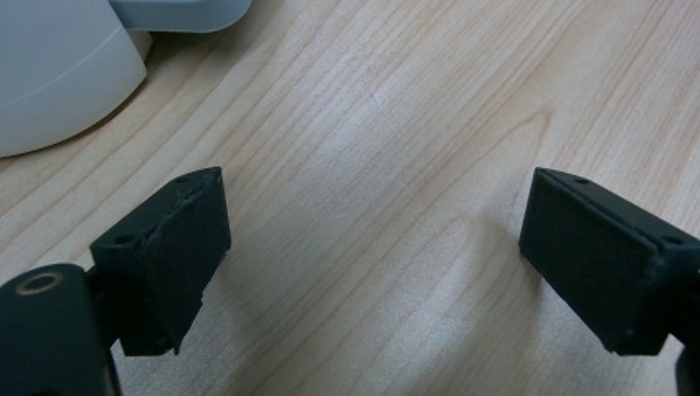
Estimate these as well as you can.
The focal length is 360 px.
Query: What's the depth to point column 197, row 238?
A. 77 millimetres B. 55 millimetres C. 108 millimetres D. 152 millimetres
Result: A. 77 millimetres
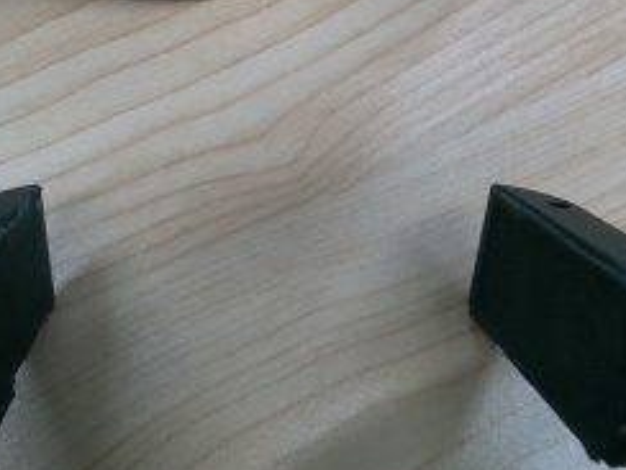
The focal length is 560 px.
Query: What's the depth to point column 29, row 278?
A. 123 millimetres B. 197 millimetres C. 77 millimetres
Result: C. 77 millimetres
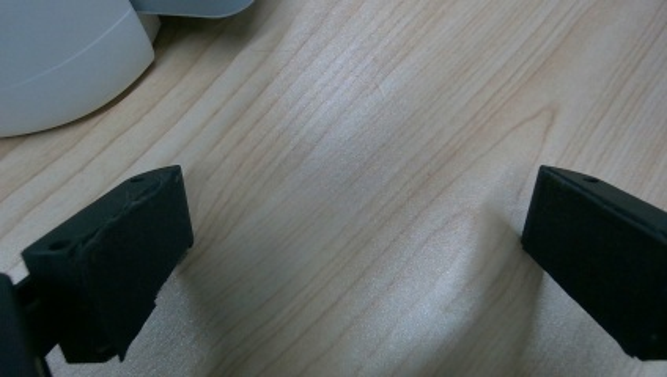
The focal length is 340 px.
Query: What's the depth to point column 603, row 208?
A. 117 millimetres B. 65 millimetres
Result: B. 65 millimetres
